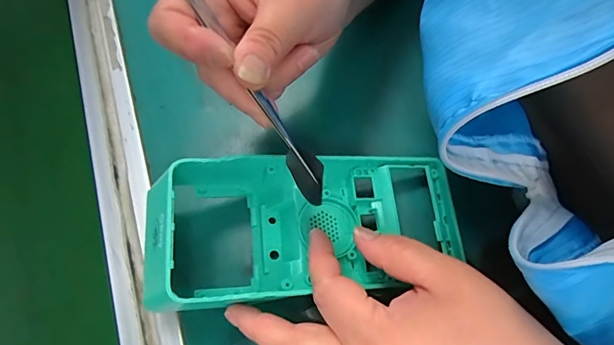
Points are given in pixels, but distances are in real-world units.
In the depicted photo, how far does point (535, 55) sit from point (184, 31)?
0.15 meters

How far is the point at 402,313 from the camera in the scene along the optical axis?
0.636 feet

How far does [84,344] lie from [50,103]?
0.35 meters

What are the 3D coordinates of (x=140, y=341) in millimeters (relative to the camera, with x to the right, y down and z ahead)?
(-102, 103, 267)

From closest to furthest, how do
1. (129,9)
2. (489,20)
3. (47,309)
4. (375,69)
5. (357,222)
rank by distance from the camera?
(489,20), (357,222), (375,69), (129,9), (47,309)

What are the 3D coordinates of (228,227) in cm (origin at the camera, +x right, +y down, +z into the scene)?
(-5.2, 3.6, 28.9)

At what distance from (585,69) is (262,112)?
132 mm

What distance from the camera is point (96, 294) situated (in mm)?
656

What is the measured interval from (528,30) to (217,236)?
0.690 ft

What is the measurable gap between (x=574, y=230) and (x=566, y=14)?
9.7 cm

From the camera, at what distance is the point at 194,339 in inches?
10.23

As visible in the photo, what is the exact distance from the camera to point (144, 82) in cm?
34.4

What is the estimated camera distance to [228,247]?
0.932 ft

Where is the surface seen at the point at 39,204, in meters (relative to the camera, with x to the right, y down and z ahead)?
(-0.360, 0.043, 0.587)

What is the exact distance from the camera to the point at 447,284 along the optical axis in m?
0.20

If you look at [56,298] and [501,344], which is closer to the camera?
[501,344]

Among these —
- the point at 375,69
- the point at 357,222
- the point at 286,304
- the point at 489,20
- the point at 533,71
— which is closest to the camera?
the point at 533,71

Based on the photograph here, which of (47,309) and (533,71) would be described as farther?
(47,309)

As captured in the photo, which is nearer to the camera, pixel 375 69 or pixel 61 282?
pixel 375 69

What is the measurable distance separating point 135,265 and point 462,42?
235 mm

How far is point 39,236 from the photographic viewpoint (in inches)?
23.41

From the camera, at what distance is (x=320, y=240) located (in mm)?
235

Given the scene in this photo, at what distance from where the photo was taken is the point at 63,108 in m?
0.55
